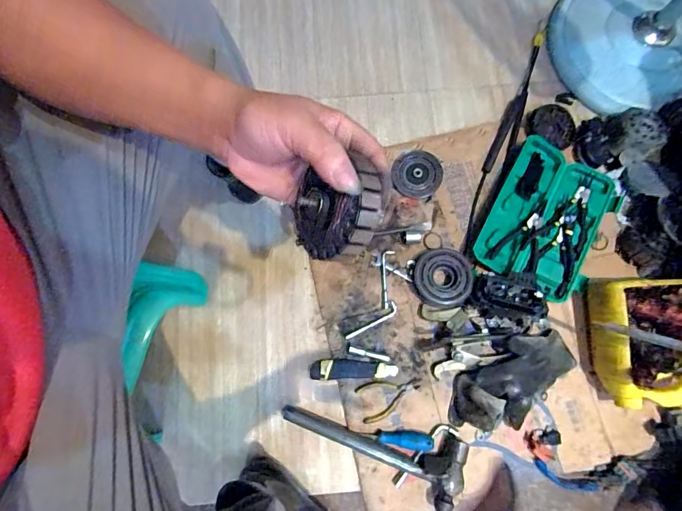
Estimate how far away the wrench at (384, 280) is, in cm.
77.8
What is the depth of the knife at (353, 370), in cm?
73.7
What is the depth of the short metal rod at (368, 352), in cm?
74.5
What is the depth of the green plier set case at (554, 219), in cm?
77.7
